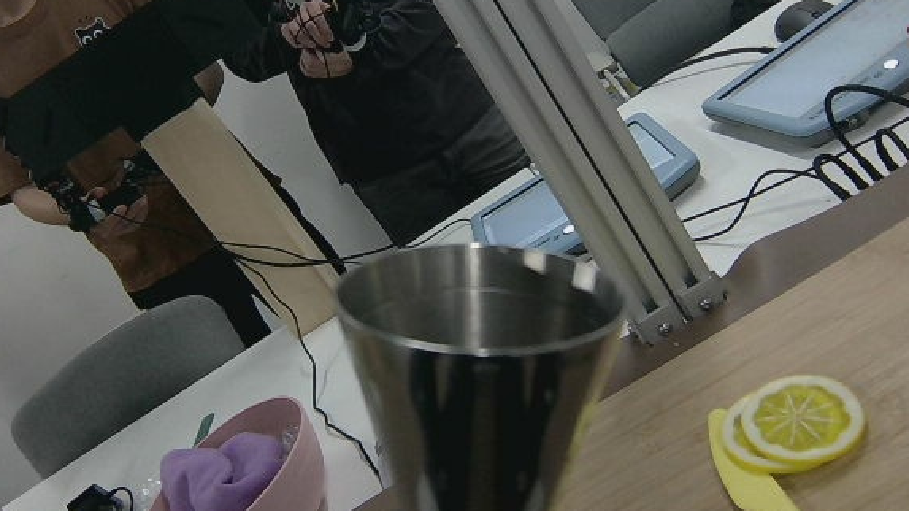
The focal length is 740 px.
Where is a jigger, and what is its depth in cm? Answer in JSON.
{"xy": [475, 424], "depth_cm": 15.6}
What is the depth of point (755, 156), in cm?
85.6
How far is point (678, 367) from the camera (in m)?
0.47
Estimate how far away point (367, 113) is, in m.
1.42
